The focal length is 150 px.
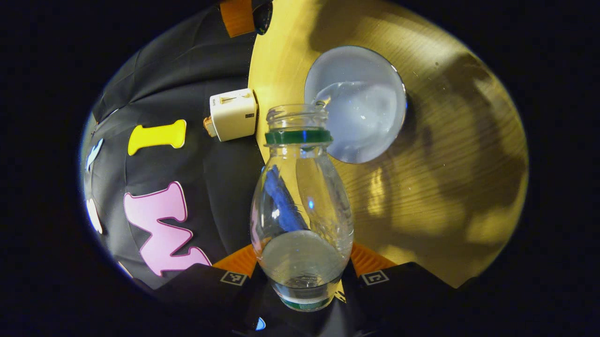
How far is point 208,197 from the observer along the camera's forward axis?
41.3 cm

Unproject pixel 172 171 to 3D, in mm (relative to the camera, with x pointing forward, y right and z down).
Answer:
(393, -459, 1)

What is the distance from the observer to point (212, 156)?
484 millimetres

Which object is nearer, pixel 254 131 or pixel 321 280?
pixel 321 280

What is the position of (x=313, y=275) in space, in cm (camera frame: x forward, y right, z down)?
(6.6, 0.8, 6.8)

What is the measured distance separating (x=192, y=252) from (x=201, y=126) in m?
0.498

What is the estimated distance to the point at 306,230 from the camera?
67 millimetres

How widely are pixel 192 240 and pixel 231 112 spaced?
1.527ft

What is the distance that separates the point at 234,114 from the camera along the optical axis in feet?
1.344

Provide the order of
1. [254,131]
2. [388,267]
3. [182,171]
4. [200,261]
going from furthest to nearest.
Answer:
[254,131], [182,171], [200,261], [388,267]

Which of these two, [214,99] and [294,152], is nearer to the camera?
[294,152]

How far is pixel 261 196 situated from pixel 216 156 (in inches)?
20.21

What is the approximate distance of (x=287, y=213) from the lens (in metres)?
0.068

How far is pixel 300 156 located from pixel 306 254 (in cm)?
5.8

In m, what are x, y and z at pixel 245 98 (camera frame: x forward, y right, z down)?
(0.405, -0.175, -0.265)

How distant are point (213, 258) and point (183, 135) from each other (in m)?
0.499

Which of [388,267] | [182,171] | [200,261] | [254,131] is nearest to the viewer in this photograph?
[388,267]

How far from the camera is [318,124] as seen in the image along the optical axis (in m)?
0.075

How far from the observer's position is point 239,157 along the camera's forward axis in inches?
20.98

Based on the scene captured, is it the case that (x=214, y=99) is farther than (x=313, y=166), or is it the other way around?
(x=214, y=99)

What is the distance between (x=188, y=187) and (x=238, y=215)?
203mm

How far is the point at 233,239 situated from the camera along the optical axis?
380 mm

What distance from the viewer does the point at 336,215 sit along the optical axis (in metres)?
0.071
